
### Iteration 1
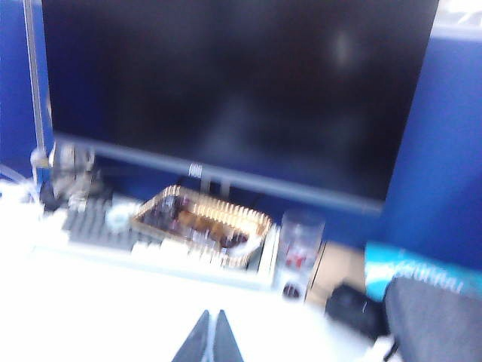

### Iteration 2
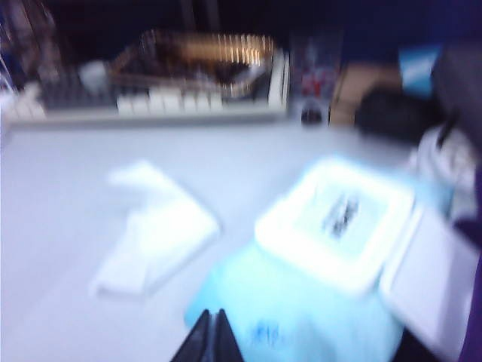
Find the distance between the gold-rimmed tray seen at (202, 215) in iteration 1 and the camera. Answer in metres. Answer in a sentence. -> Seen from the camera, the gold-rimmed tray seen at (202, 215) in iteration 1 lies at a depth of 0.663 m.
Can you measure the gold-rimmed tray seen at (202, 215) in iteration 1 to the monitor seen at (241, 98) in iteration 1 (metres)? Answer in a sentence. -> distance from the gold-rimmed tray seen at (202, 215) in iteration 1 to the monitor seen at (241, 98) in iteration 1 is roughly 0.250 m
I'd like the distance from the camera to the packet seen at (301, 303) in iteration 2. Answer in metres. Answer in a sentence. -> The depth at the packet seen at (301, 303) in iteration 2 is 0.206 m.
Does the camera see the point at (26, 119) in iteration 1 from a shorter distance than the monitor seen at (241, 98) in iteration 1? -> no
